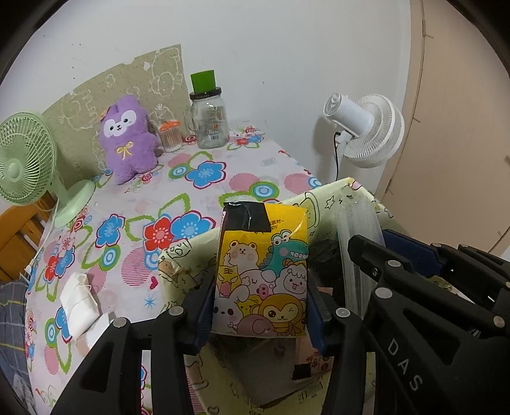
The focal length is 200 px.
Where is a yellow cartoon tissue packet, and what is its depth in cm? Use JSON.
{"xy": [263, 251], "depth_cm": 10.0}
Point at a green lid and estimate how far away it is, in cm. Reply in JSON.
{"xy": [204, 82], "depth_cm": 32.3}
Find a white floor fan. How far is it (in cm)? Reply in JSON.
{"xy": [370, 123], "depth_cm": 50.0}
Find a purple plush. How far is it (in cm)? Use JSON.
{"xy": [128, 143], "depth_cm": 34.2}
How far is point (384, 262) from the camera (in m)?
0.085
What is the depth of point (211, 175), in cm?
36.2
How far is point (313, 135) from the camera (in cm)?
70.6
